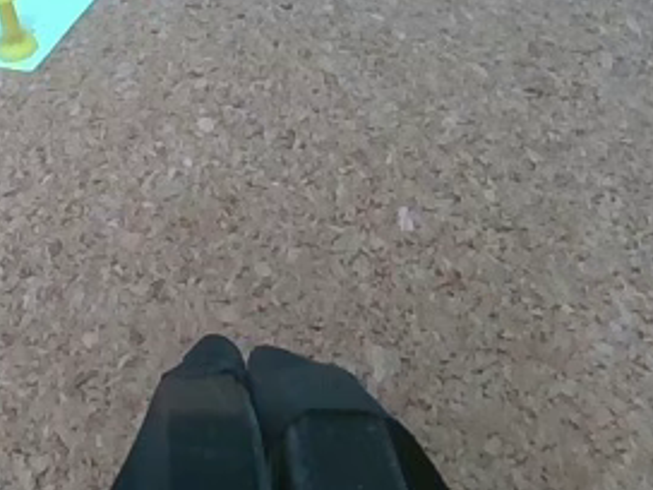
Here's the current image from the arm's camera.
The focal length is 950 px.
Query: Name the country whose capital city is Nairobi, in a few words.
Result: Kenya, in East Africa
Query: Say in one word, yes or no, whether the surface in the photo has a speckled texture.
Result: Yes
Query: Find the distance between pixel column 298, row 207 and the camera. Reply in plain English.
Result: It's roughly 13.3 centimeters from the lens.
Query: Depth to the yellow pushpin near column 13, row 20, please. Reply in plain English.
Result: Somewhere near 16.1 centimeters.
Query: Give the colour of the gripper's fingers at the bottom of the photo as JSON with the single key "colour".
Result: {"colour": "black"}
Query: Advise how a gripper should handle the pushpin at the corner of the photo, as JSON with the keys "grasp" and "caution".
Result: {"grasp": "grip it gently by its plastic head and pull straight out from the board", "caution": "keep the sharp point away from people and soft surfaces"}
